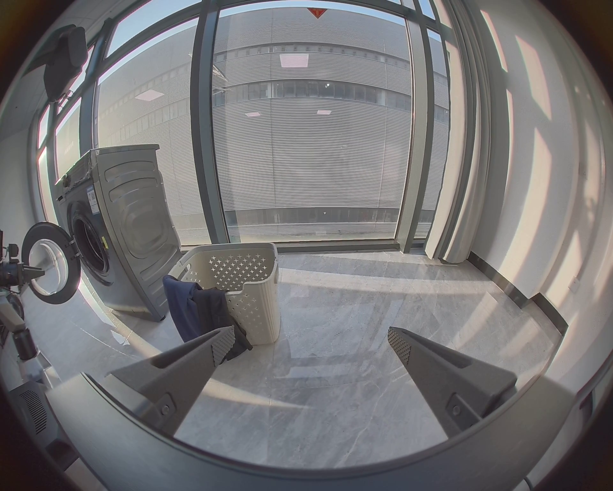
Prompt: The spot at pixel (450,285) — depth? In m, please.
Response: About 0.877 m.

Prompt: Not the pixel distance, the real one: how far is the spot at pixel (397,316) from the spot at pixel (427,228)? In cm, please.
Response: ~92.7 cm

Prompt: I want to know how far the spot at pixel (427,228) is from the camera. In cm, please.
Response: Close to 123.6 cm.

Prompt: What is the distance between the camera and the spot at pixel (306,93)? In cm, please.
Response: About 83.8 cm from the camera.

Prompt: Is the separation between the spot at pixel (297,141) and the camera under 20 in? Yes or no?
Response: no

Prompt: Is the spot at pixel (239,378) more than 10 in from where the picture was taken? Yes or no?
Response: yes

